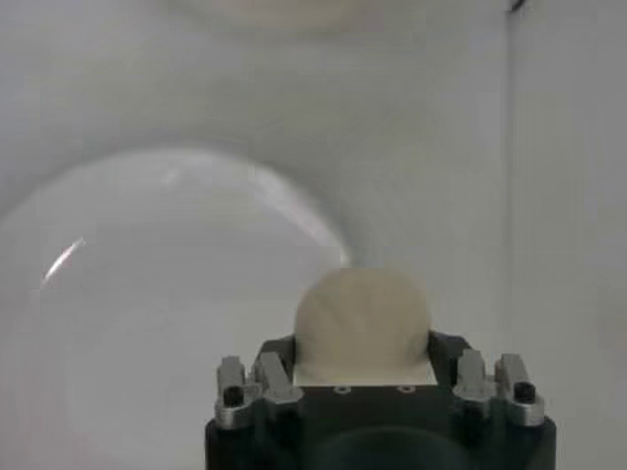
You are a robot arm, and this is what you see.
Prompt: From this vantage point, how far off is the empty plate at (74, 312) (inches)? Leave out the unit.
Response: 13.9

Prompt: Who is nearer to the camera, the point at (60, 413) or the point at (315, 126)?
Response: point at (60, 413)

Prompt: Can you estimate how far the point at (15, 8) is from the empty plate at (74, 312) (inches)? Leave out the unit.
Response: 9.2

Prompt: Give me the range from the camera to the point at (40, 22). [inches] Leave out the unit.
Response: 14.0

